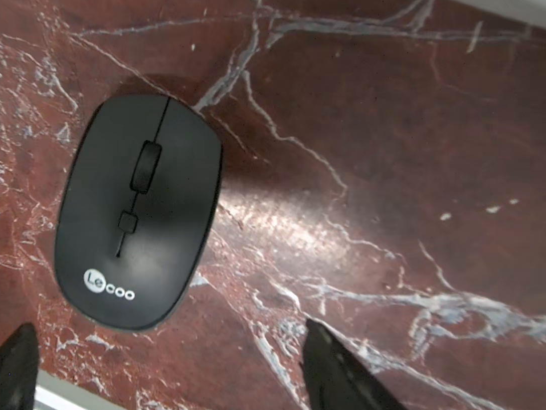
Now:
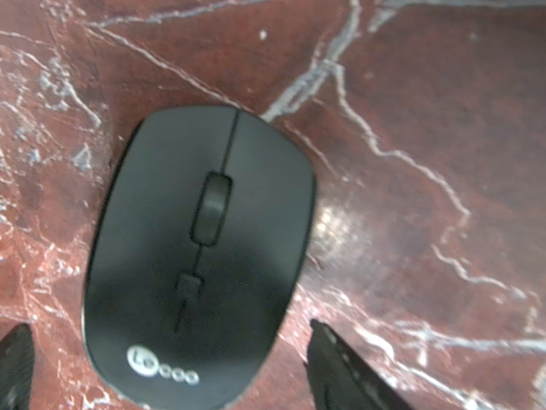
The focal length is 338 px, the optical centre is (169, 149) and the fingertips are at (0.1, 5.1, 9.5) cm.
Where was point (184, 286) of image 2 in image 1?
[124, 222]
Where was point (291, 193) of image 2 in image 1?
[205, 159]
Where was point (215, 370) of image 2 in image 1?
[147, 290]
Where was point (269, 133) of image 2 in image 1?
[192, 116]
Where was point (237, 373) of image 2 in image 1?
[164, 294]
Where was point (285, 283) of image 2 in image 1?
[200, 225]
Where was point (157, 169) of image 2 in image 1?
[110, 138]
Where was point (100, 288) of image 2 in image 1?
[66, 226]
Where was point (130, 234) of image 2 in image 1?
[88, 186]
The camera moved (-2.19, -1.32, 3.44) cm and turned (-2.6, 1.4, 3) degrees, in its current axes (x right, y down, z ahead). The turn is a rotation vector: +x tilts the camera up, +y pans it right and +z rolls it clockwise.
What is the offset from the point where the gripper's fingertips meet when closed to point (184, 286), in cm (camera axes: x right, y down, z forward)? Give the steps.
Match in image 1: (124, 222)
Lens distortion: small
Corrected for the turn = (124, 222) rotated by (2.6, -1.4, -3) degrees = (119, 209)
Disparity in y = 209 − 286 = -77 px
Pixels from centre = 209 − 149 = 60 px
Depth = (focal length × move down − pixels from centre × move ahead) ÷ disparity = (338 × (-1.32) − 60 × 3.44) ÷ (-77) = (-446.16 − 206.4) ÷ (-77) = -652.56 ÷ (-77) = 8.5 cm
Right of the camera ≈ 0.4 cm
Down from the camera ≈ 3.2 cm
Offset = (right, down, depth) − fingertips = (0.4, 3.2, 8.5) − (0.1, 5.1, 9.5) = (0.3, -1.9, -1.0) cm
Would closing now pinch that exact spot? no
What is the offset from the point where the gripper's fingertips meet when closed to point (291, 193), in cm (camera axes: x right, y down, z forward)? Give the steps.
Match in image 1: (205, 159)
Lens distortion: small
Corrected for the turn = (205, 159) rotated by (2.6, -1.4, -3) degrees = (197, 142)
Disparity in x = 197 − 291 = -94 px
Pixels from centre = 197 − 169 = 28 px
Depth = (focal length × move right − pixels from centre × move ahead) ÷ disparity = (338 × (-2.19) − 28 × 3.44) ÷ (-94) = (-740.22 − 96.32) ÷ (-94) = -836.54 ÷ (-94) = 8.9 cm
Right of the camera = (x − centre x) × depth ÷ focal length = (291 − 169) × 8.9 ÷ 338 = 3.2 cm
Down from the camera = (y − centre y) × depth ÷ focal length = (193 − 149) × 8.9 ÷ 338 = 1.2 cm
Offset = (right, down, depth) − fingertips = (3.2, 1.2, 8.9) − (0.1, 5.1, 9.5) = (3.1, -3.9, -0.6) cm
Would closing now pinch that exact spot? no
